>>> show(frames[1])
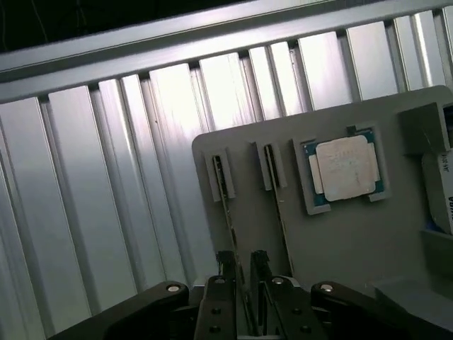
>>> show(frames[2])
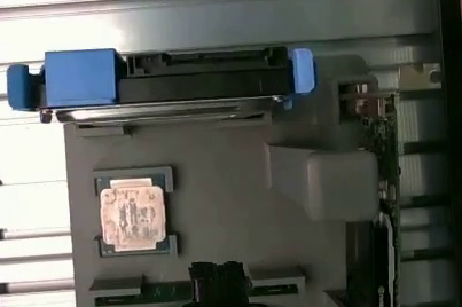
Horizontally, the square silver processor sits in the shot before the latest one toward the right.
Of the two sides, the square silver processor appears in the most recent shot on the left.
